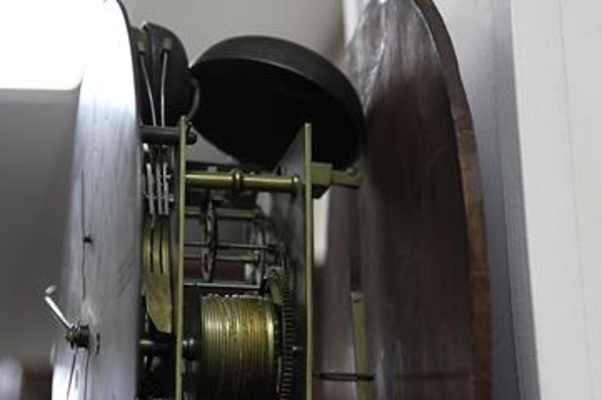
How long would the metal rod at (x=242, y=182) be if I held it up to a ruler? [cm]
Probably 6 centimeters.
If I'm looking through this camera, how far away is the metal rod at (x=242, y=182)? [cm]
The metal rod at (x=242, y=182) sits about 102 centimeters away.
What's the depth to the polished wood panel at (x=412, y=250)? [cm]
98 centimeters from the camera.
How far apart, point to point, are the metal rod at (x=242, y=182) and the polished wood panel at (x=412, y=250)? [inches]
About 4 inches.
